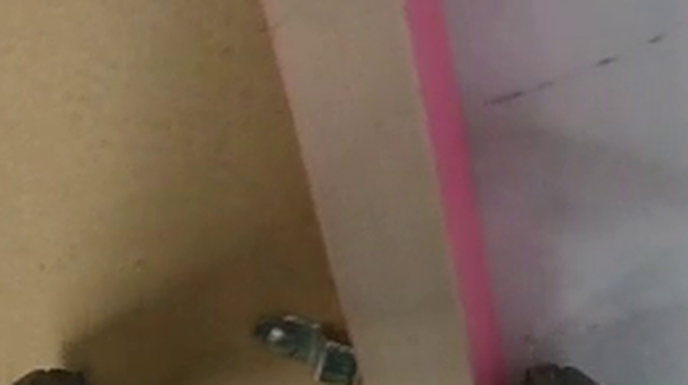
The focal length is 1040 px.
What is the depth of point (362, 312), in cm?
13.0
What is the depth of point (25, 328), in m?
0.146
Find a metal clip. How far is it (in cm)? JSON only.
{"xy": [296, 336], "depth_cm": 13.8}
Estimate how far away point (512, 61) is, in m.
0.123
